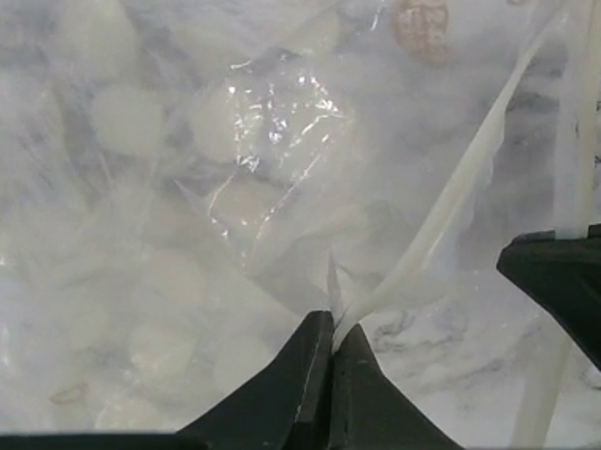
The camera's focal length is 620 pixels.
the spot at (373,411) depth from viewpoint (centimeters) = 8.7
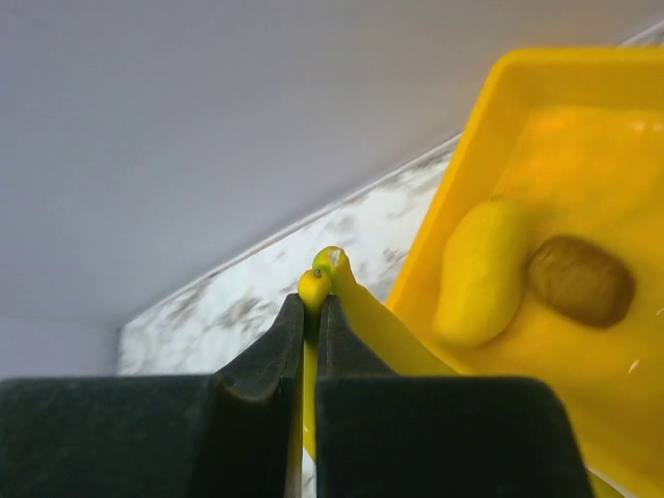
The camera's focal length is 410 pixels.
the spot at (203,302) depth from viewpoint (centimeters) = 63.6
